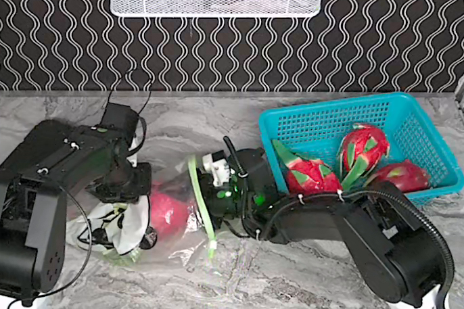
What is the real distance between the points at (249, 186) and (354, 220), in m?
0.254
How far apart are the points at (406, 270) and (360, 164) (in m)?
0.456
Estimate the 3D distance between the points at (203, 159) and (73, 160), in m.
0.376
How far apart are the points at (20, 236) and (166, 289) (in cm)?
41.2
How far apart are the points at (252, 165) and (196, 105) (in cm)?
42.0
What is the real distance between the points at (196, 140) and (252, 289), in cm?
36.7
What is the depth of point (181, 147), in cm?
113.7
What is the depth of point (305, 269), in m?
0.953
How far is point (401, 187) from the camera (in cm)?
97.8
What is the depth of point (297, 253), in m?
0.971
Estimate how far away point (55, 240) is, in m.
0.569
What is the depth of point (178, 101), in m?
1.227
